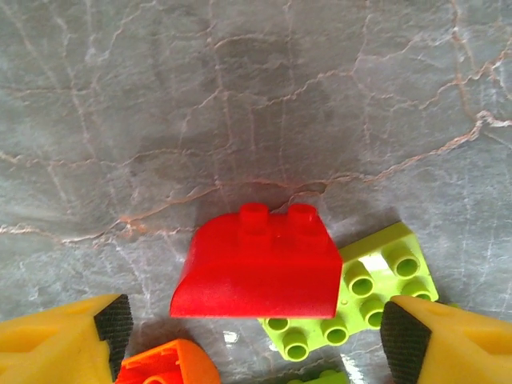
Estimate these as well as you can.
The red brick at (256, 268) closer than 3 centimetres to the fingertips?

yes

